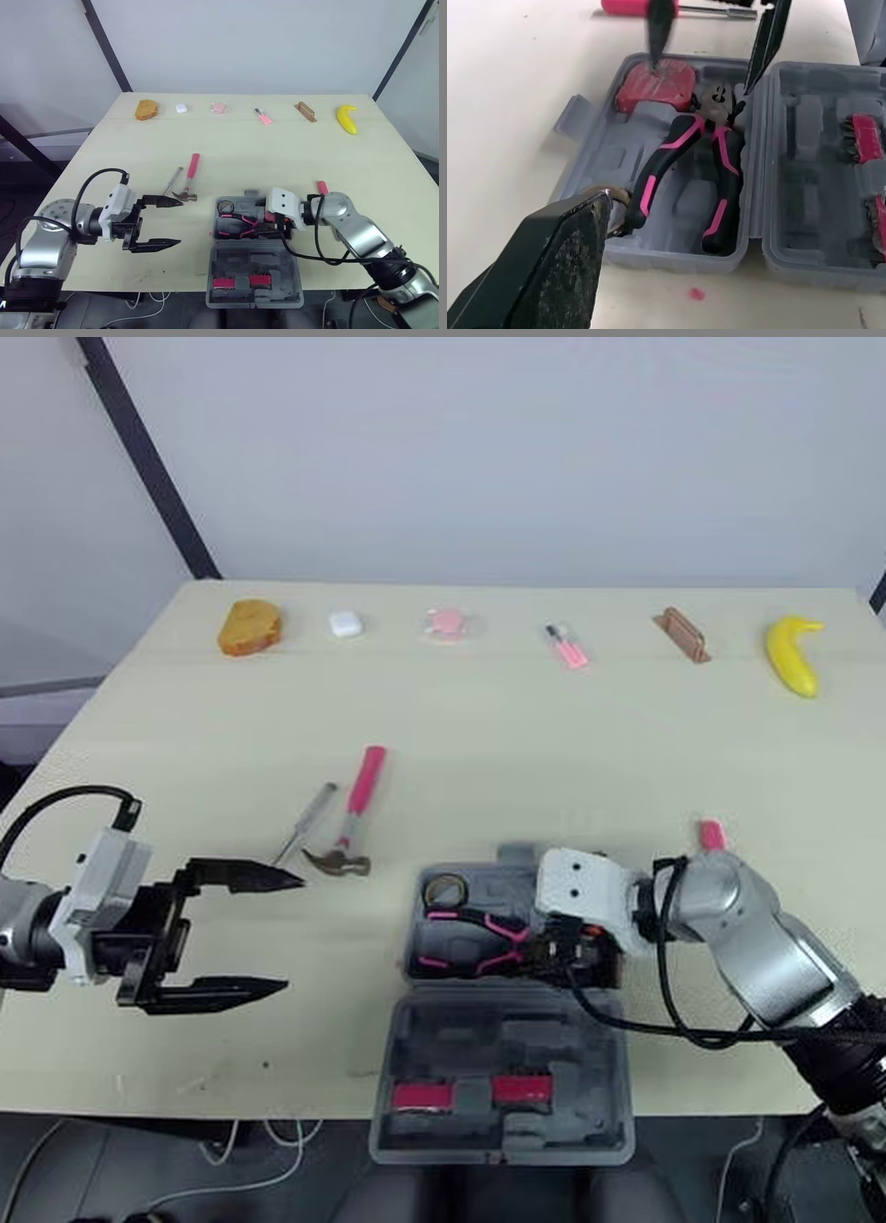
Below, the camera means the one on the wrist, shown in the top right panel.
Of the two, pixel column 828, row 54 and the pliers at column 729, row 166, the one nearest the camera is the pliers at column 729, row 166.
Between pixel column 614, row 175 and pixel column 701, row 46, the one lying at greater depth is pixel column 701, row 46.
From the lens, pixel column 558, row 213 is about eight centimetres away.
Straight-line distance, pixel column 614, row 175 to the pliers at column 729, row 166: eight centimetres.
Along the optical axis, pixel column 708, row 143 is offset behind pixel column 843, row 206 by five centimetres.
